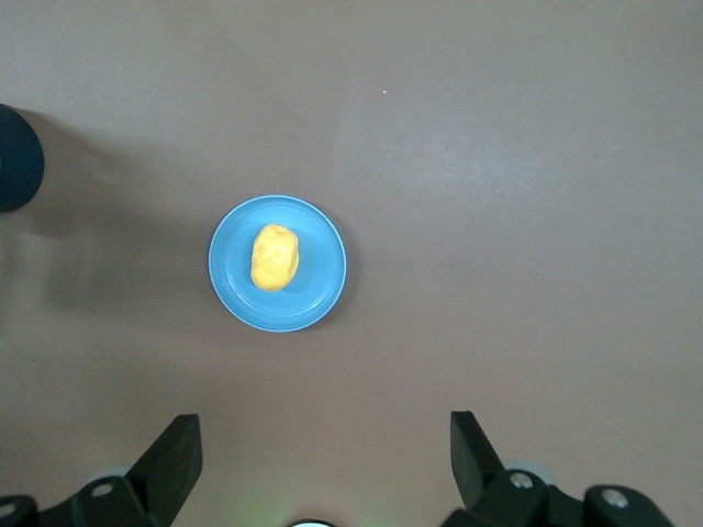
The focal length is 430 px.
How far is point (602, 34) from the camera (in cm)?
55.7
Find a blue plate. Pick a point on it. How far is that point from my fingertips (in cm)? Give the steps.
Where the fingertips would meet: at (326, 419), depth ≈ 16.4 cm
Blue plate: at (293, 307), depth ≈ 63.0 cm
Ahead = object depth − fingertip depth = 63.0 − 16.4 = 46.6 cm
Right of the fingertips ≈ -7.9 cm
Down from the fingertips ≈ 0.3 cm
Straight-line distance = √(ahead² + right² + down²) = √(46.6² + (-7.9)² + 0.3²) = 47.3 cm
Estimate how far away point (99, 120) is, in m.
0.608
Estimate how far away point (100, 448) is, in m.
0.697
